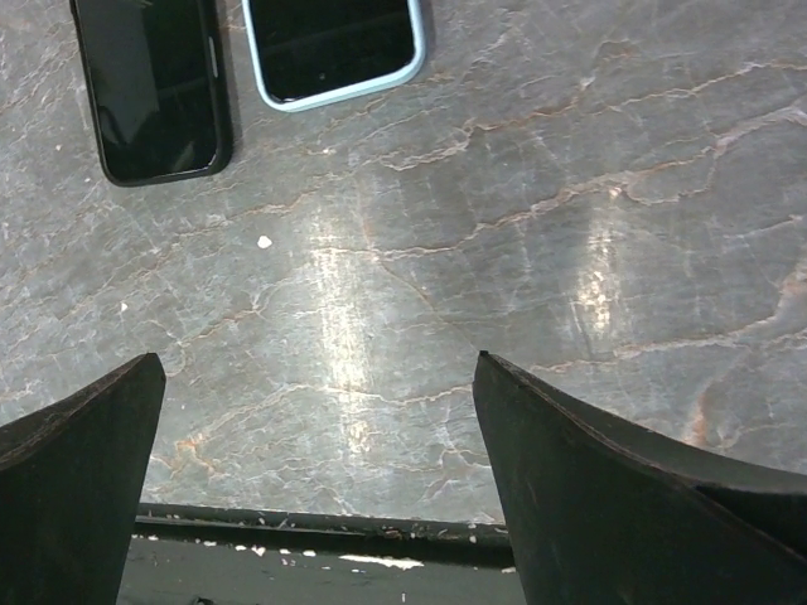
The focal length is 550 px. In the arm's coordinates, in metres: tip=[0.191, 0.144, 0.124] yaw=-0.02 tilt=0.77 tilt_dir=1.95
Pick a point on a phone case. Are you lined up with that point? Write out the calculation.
Phone case: at (395, 78)
Where the gripper would land, going straight down: (405, 297)
Error right in the picture ≈ -0.003 m
Error up in the picture ≈ 0.096 m
Picture right, in the arm's axes = (cos(yaw), sin(yaw)) = (cos(-0.02), sin(-0.02)) = (1.000, -0.020)
Picture up, in the arm's axes = (-sin(yaw), cos(yaw)) = (0.020, 1.000)
Move = error right × picture right + error up × picture up = -0.003 × (1.000, -0.020) + 0.096 × (0.020, 1.000) = (-0.001, 0.096) m
Target = tip + move = (0.191, 0.144) + (-0.001, 0.096) = (0.190, 0.240) m
Length of the move = √((-0.001)² + 0.096²) = 0.096 m
Lined up (within 0.02 m)? 0.096 ≥ 0.02, so no
